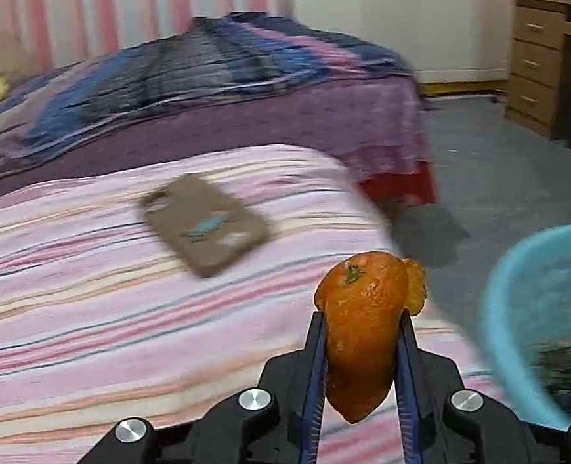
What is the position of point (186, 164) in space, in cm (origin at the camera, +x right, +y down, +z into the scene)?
(-11.6, -7.6, 45.5)

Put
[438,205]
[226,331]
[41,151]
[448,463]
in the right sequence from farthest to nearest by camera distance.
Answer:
[438,205]
[41,151]
[226,331]
[448,463]

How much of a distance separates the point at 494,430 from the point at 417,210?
126.2 cm

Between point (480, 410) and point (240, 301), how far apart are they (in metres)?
0.209

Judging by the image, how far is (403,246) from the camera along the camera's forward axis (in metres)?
1.108

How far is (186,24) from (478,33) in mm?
1942

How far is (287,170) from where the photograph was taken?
420mm

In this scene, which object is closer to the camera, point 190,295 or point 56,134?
point 190,295

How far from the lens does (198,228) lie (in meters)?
0.334

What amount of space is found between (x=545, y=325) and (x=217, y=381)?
28.3cm

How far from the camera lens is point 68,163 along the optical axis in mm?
831

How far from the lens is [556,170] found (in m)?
1.389

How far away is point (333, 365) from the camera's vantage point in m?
0.109

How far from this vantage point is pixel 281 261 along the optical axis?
0.294 m

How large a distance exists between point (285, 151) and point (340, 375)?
380 mm

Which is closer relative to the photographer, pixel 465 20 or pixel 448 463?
pixel 448 463

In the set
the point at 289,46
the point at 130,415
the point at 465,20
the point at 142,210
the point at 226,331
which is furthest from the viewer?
the point at 465,20

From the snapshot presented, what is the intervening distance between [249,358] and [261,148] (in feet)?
0.970

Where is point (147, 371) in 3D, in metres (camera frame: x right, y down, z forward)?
(-0.088, 0.084, 0.230)

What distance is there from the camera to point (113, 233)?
14.38 inches

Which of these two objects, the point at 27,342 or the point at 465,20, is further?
the point at 465,20

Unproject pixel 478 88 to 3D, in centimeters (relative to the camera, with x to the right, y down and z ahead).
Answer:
(126.8, -97.8, 238.1)

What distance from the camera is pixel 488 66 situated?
7.592 feet
